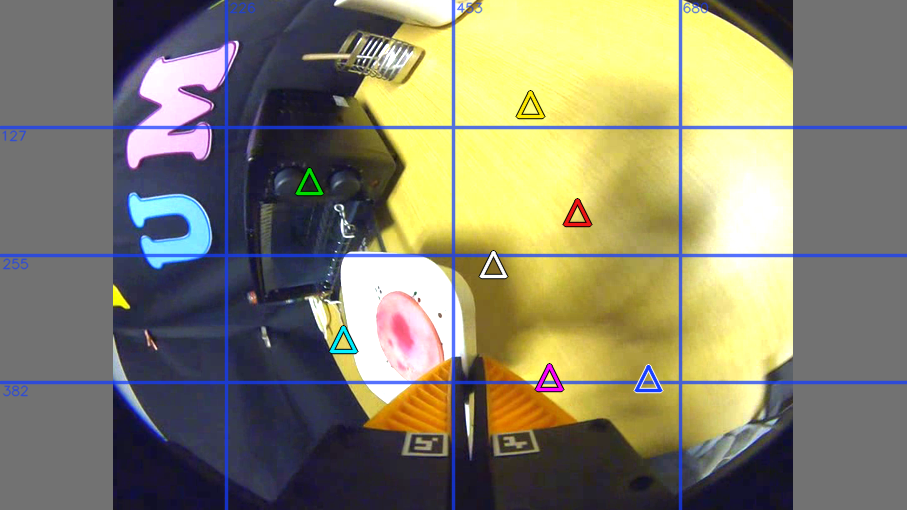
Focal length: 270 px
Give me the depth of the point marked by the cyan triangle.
~65.9cm
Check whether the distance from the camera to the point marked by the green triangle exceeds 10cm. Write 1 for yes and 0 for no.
1
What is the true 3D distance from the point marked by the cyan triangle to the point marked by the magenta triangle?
~59.2cm
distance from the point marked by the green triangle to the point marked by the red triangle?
~26.0cm
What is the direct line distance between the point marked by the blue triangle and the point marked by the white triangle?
~19.0cm
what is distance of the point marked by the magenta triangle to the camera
~22.9cm
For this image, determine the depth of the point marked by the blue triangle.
~15.8cm
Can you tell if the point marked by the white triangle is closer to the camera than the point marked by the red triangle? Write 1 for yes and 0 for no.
0
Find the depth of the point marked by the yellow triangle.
~20.1cm
